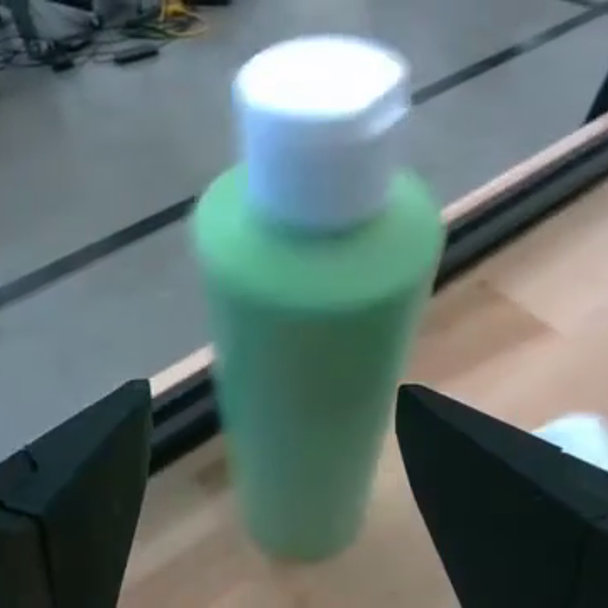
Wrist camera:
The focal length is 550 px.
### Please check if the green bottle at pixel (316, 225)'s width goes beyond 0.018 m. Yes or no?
yes

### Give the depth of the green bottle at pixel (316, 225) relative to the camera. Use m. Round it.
0.10 m

